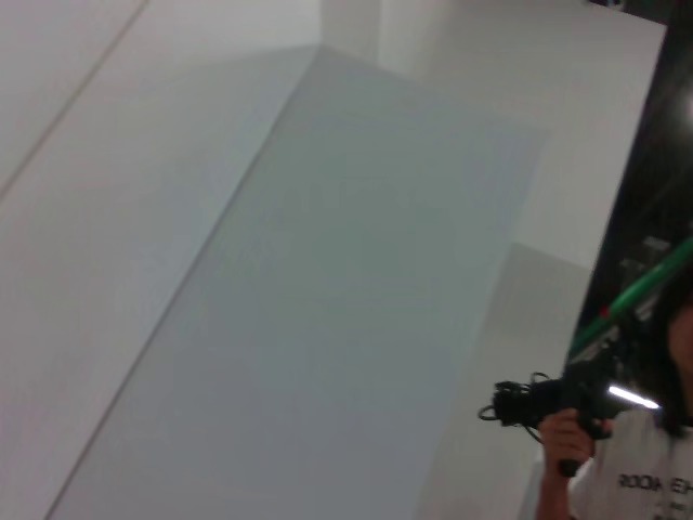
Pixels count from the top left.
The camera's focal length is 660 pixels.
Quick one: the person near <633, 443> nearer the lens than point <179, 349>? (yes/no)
No
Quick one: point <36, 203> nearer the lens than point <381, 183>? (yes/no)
Yes
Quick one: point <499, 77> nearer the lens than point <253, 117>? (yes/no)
No
